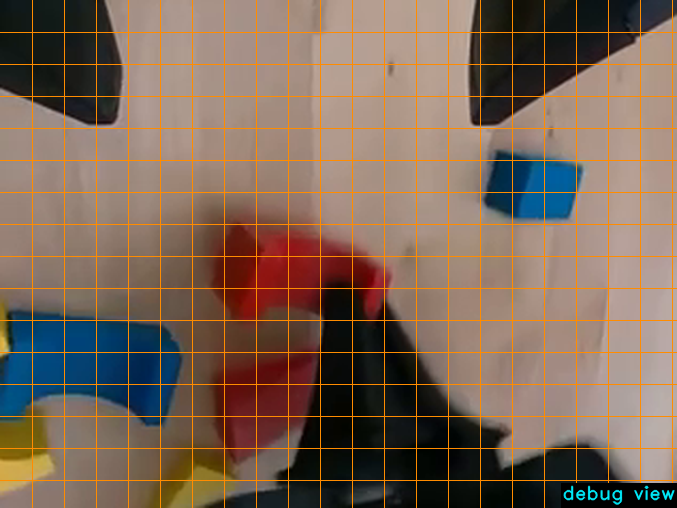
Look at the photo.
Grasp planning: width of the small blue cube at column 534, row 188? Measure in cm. roughly 3.0 cm
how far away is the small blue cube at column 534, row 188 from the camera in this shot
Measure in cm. 32.7 cm, roughly.
